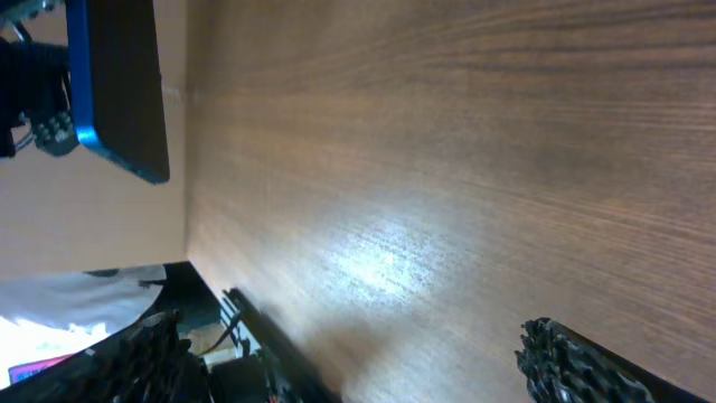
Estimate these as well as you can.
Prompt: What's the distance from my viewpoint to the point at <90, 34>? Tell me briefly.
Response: The depth is 0.141 metres.

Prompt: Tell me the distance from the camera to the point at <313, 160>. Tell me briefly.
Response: About 0.393 metres from the camera.

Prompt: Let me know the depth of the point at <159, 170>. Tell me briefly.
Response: Somewhere near 0.196 metres.

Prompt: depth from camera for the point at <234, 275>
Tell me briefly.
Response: I'd say 0.611 metres.

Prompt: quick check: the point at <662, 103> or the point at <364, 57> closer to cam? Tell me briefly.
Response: The point at <662, 103> sits closer.

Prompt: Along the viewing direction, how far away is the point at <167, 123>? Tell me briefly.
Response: That's 0.818 metres.

